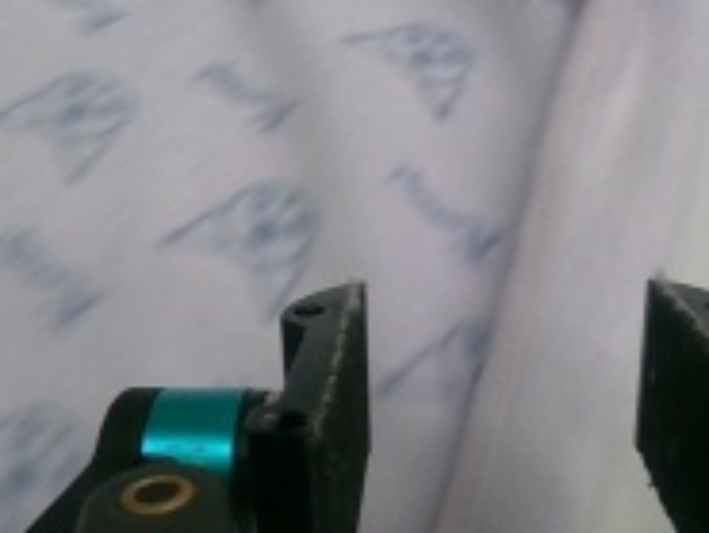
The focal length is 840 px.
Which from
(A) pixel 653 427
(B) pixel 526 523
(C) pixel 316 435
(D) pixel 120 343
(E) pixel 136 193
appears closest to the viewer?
(C) pixel 316 435

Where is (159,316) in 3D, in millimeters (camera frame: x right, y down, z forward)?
(-35, 9, 155)

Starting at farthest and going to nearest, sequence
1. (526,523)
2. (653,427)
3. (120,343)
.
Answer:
(120,343) → (526,523) → (653,427)

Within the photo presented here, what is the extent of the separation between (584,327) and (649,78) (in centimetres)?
7.2

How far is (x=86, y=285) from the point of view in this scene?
160mm

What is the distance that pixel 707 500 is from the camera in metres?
0.080

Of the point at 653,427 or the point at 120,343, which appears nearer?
the point at 653,427

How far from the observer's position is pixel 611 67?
0.634 ft

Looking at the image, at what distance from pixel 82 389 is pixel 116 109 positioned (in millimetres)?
68

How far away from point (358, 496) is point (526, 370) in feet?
0.214

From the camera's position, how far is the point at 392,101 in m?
0.187

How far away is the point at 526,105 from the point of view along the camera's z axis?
18.6 centimetres

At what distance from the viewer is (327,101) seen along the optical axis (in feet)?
0.615

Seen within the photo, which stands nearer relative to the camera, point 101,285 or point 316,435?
point 316,435

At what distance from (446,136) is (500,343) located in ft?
0.172

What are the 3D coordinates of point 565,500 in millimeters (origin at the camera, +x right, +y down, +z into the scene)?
(35, 38, 132)

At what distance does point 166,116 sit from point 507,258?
8.0 cm

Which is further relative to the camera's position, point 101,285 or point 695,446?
point 101,285

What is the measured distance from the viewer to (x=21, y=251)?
16.5cm

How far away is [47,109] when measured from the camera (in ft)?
0.616

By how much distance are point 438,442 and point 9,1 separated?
0.152m

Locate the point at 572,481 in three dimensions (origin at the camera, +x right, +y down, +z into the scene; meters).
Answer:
(0.036, 0.036, 0.134)

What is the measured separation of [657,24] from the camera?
20.2 centimetres
